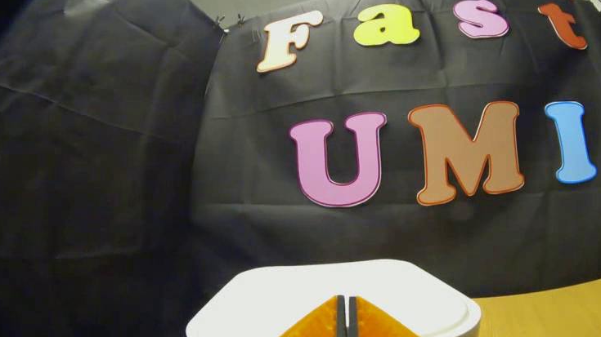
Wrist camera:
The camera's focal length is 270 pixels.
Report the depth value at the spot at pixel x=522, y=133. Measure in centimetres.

50.1

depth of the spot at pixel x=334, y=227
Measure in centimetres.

73.4

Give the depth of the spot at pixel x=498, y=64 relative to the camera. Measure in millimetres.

527

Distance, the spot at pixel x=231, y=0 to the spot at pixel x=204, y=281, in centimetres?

229.5

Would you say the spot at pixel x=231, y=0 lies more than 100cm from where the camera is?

yes

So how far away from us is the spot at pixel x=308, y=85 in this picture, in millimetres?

799

